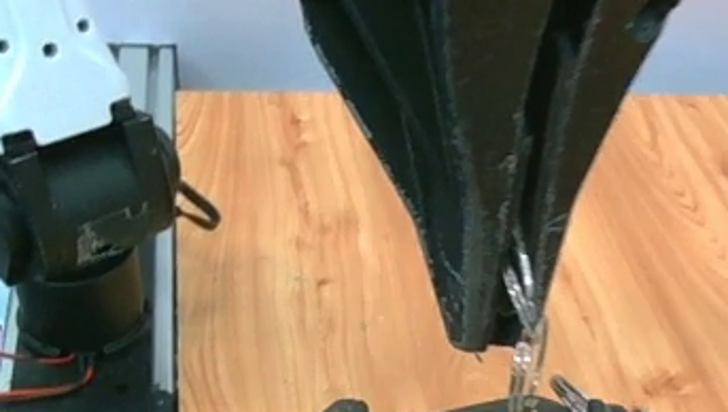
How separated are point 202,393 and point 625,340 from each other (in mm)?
258

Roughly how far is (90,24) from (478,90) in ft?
1.032

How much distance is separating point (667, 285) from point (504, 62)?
504mm

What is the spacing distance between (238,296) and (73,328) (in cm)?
10.7

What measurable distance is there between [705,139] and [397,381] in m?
0.380

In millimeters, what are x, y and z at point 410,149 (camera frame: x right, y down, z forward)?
(10, -11, 186)

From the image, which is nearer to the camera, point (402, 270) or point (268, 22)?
point (402, 270)

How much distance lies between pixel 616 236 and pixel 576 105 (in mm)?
509

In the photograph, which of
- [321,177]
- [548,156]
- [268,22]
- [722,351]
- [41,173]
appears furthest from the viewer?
[268,22]

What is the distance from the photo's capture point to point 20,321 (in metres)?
0.510

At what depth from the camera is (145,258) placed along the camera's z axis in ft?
1.899

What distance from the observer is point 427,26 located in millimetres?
168

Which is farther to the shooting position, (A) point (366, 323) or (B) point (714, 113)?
(B) point (714, 113)

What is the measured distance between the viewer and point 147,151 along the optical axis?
0.441 meters

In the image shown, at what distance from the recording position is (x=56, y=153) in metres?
0.421

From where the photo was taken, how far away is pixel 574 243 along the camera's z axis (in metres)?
0.629

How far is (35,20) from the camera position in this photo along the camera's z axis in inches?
15.92

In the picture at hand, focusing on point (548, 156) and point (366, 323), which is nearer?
point (548, 156)

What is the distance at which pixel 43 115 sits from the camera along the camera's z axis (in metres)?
0.414

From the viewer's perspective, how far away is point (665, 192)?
68.2cm

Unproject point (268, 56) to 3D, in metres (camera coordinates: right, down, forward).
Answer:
(-0.075, -0.121, 0.790)

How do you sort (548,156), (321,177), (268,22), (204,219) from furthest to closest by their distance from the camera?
(268,22)
(321,177)
(204,219)
(548,156)

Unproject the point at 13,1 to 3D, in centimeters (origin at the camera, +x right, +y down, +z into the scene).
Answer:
(-13.8, -8.0, 39.9)
